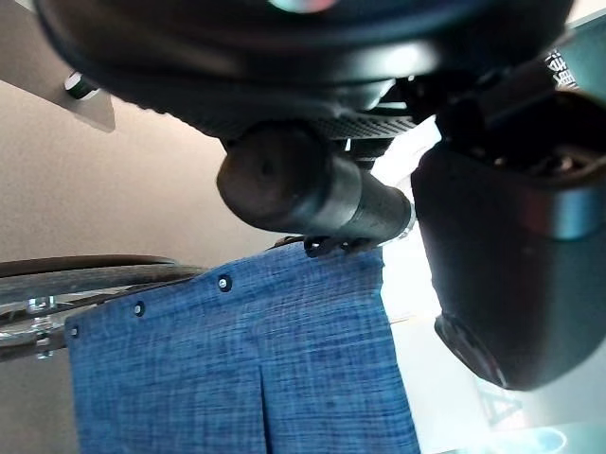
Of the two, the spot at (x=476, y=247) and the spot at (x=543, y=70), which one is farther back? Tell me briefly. Farther: the spot at (x=476, y=247)
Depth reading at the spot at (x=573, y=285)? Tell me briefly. Close to 7 cm.
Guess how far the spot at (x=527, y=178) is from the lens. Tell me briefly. Estimated at 6 cm.
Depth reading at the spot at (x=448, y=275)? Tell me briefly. Around 9 cm.
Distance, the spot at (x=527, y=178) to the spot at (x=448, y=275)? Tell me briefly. It's about 4 cm.
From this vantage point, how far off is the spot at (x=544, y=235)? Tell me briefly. About 6 cm from the camera.
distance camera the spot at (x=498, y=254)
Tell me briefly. Maybe 7 cm.
